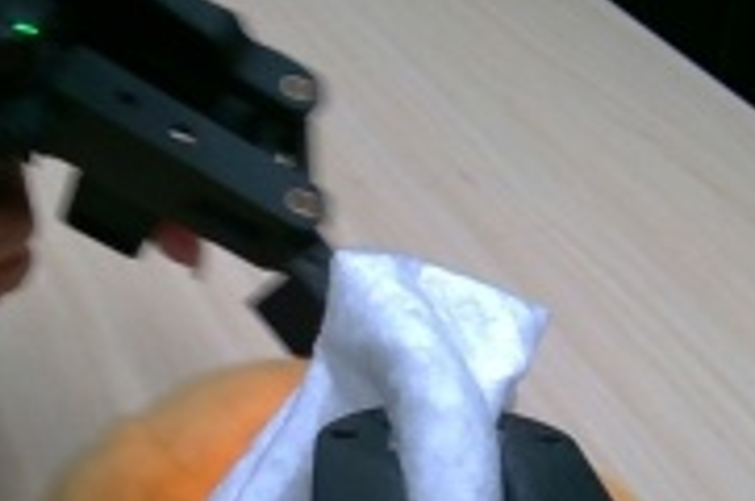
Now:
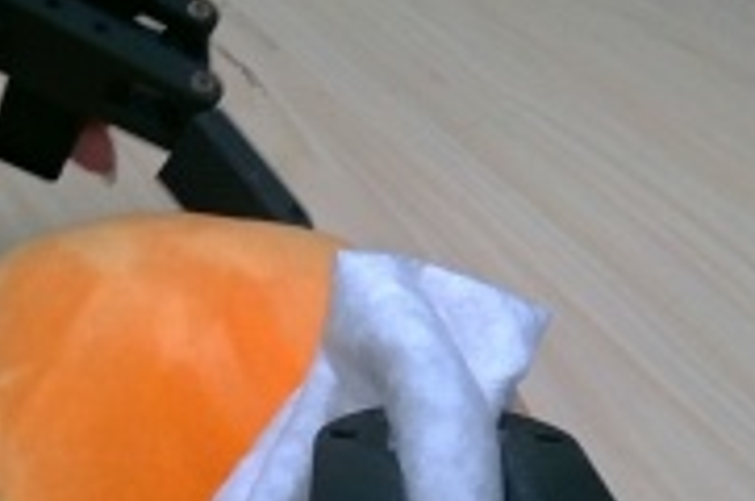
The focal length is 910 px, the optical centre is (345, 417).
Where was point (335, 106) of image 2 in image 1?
[369, 200]
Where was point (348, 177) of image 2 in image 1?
hidden
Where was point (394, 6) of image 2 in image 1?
[427, 96]
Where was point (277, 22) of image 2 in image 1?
hidden
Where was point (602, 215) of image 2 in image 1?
[621, 351]
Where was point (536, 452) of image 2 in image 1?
on the gripper
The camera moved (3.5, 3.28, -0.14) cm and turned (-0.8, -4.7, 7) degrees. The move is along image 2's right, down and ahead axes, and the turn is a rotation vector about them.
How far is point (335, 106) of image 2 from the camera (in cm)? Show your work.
In image 1: (369, 200)
Lens distortion: small
With the camera's turn undone = (369, 200) rotated by (0.8, 4.7, -7) degrees = (416, 180)
Disparity in x = 416 - 335 = 81 px
Pixels from centre = 416 - 345 = 71 px
Depth = (focal length · move right - pixels from centre · move ahead) / disparity = (910 · 3.5 - 71 · (-0.14)) / 81 = (3185 - (-9.94)) / 81 = 3194.94 / 81 = 39.4 cm
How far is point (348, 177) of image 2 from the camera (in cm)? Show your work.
In image 1: hidden, so can't triangulate
Estimated depth ≈ 35.9 cm
